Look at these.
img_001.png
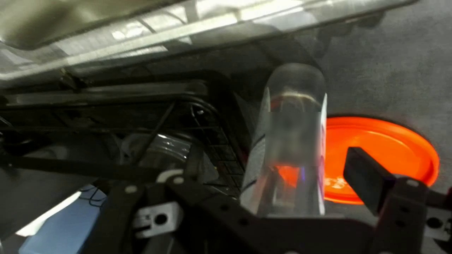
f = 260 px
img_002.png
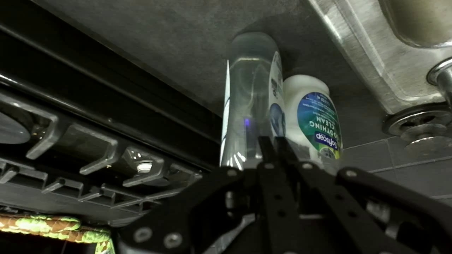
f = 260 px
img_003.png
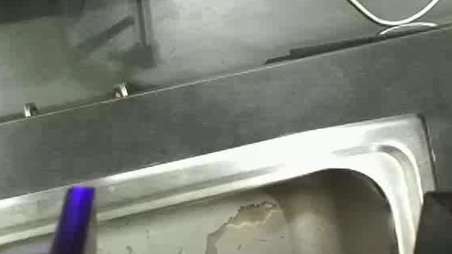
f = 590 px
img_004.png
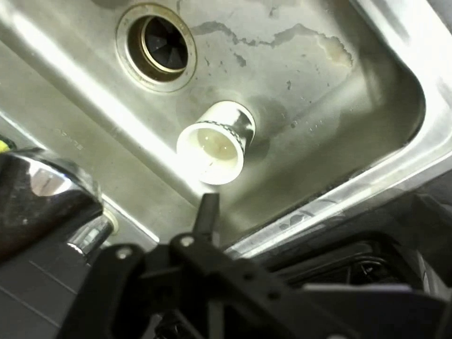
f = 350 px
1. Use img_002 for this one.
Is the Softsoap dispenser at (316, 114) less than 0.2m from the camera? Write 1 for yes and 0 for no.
0
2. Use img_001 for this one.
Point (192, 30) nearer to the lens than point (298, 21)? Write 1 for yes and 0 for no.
0
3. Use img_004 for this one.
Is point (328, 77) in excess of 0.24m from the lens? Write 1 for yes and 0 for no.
1
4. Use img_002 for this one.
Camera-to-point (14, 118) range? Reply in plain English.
The distance between the lens and point (14, 118) is 0.277m.
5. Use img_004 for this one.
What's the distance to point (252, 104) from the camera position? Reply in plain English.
The depth at point (252, 104) is 0.457m.
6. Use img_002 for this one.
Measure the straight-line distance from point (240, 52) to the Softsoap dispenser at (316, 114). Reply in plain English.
The direct distance between point (240, 52) and the Softsoap dispenser at (316, 114) works out to 0.099m.
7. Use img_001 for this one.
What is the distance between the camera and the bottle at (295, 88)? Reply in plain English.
The range from the camera to the bottle at (295, 88) is 0.197m.
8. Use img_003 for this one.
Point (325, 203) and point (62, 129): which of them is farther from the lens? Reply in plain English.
Of the pair point (325, 203) and point (62, 129), the one farther out is point (325, 203).
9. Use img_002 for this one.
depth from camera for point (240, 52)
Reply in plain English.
The distance between the lens and point (240, 52) is 0.226m.
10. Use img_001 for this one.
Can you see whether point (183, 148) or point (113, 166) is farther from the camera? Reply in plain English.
Of point (183, 148) and point (113, 166), the camera is farther from point (183, 148).
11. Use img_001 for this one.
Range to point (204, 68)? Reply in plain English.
The picture puts point (204, 68) at a depth of 0.246m.
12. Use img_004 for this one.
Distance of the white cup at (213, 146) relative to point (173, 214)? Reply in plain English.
The distance of point (173, 214) from the white cup at (213, 146) is about 0.132m.
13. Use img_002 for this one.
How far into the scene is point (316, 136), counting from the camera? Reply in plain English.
The distance from the camera to point (316, 136) comes out to 0.247m.
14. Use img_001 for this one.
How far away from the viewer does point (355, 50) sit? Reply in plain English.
The distance between the lens and point (355, 50) is 0.196m.
